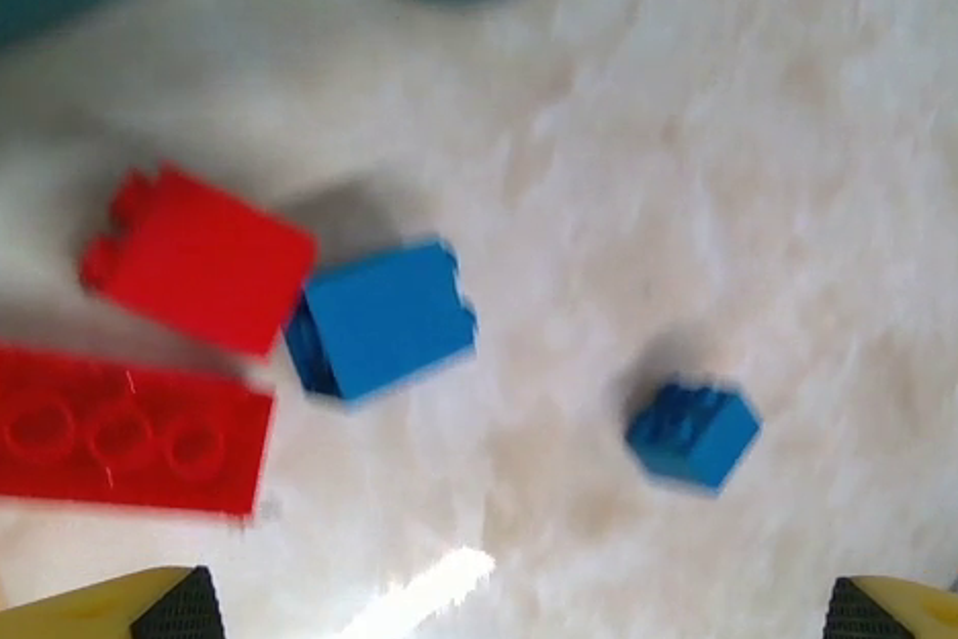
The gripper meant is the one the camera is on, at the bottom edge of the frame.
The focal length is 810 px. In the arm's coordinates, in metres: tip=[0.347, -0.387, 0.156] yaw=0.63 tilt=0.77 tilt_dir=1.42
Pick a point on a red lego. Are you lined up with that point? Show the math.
Red lego: at (191, 259)
Spot straight below the gripper: (245, 488)
Offset right in the picture: about -0.015 m
Offset up in the picture: about 0.052 m
Picture right, in the arm's axes = (cos(yaw), sin(yaw)) = (cos(0.63), sin(0.63)) = (0.808, 0.589)
Picture up, in the arm's axes = (-sin(yaw), cos(yaw)) = (-0.589, 0.808)
Move = offset right * picture right + offset up * picture up = -0.015 * (0.808, 0.589) + 0.052 * (-0.589, 0.808) = (-0.043, 0.033) m
Goal = tip + move = (0.347, -0.387) + (-0.043, 0.033) = (0.304, -0.354) m
Length of the move = sqrt((-0.043)^2 + 0.033^2) = 0.054 m
Lined up (within 0.02 m)? 0.054 >= 0.02, so no
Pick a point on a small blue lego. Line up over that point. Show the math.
Small blue lego: at (690, 435)
Spot straight below the gripper: (245, 488)
Offset right in the picture: about 0.137 m
Offset up in the picture: about 0.008 m
Picture right, in the arm's axes = (cos(yaw), sin(yaw)) = (cos(0.63), sin(0.63)) = (0.808, 0.589)
Picture up, in the arm's axes = (-sin(yaw), cos(yaw)) = (-0.589, 0.808)
Move = offset right * picture right + offset up * picture up = 0.137 * (0.808, 0.589) + 0.008 * (-0.589, 0.808) = (0.106, 0.087) m
Goal = tip + move = (0.347, -0.387) + (0.106, 0.087) = (0.453, -0.300) m
Length of the move = sqrt(0.106^2 + 0.087^2) = 0.137 m
Lined up before moving (within 0.02 m)? 0.137 >= 0.02, so no
